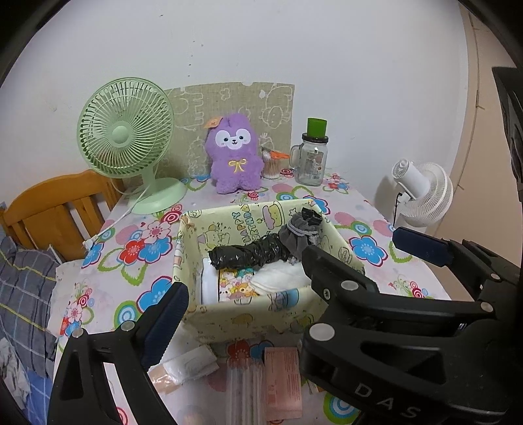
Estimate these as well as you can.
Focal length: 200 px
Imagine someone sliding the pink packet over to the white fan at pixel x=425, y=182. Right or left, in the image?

right

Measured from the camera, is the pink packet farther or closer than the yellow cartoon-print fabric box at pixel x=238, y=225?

closer

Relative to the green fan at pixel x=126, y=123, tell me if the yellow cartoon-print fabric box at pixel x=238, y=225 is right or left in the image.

right

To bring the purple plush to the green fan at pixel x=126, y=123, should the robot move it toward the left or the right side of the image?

left

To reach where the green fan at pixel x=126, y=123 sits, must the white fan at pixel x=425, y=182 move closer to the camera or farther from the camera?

closer

